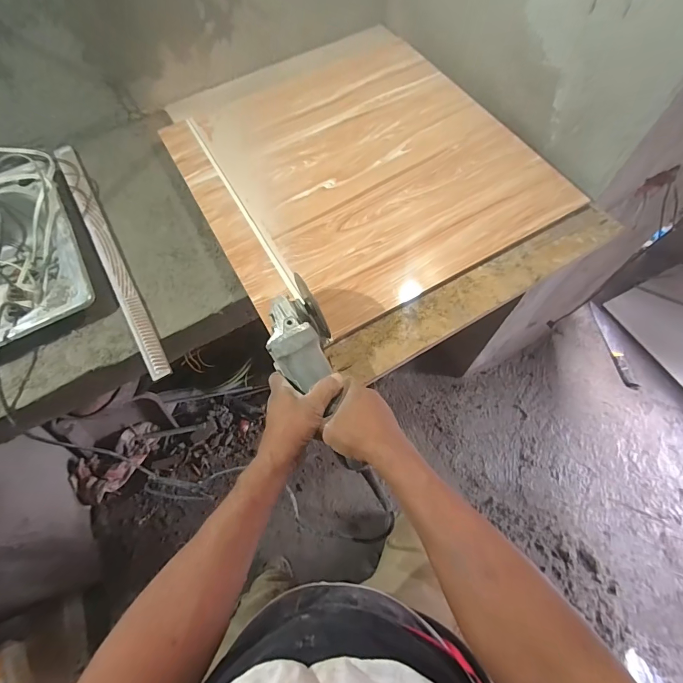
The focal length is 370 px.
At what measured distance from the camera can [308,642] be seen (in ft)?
0.996

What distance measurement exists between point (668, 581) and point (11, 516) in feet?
6.571

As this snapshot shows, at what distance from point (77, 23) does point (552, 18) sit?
806 mm

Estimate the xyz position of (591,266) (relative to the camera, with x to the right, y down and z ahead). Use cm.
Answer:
(69.3, -20.9, 102.8)

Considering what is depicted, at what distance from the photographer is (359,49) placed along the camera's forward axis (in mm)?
877

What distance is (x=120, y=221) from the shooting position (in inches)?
28.41

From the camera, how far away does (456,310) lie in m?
0.585

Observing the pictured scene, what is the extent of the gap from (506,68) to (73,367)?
0.932 meters

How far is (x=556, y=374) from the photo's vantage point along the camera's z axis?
1523 mm

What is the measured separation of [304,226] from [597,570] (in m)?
1.421

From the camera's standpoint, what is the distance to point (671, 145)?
0.609m

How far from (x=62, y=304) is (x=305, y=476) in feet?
3.247

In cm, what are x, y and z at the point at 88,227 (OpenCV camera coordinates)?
(-47.5, -21.4, 69.9)

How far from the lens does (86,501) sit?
136.1cm

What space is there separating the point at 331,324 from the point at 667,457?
157.5 cm

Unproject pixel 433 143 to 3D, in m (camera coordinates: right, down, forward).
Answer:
(0.183, -0.392, 0.736)

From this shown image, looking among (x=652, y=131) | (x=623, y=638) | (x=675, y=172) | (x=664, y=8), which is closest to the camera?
(x=664, y=8)

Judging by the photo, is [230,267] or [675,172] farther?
[675,172]

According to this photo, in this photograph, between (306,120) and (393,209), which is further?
(306,120)

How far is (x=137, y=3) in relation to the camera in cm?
68.4

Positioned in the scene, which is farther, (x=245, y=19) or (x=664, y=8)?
(x=245, y=19)

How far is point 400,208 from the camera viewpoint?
2.179 feet

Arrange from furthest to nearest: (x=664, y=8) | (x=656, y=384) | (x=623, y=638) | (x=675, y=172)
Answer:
(x=656, y=384)
(x=623, y=638)
(x=675, y=172)
(x=664, y=8)
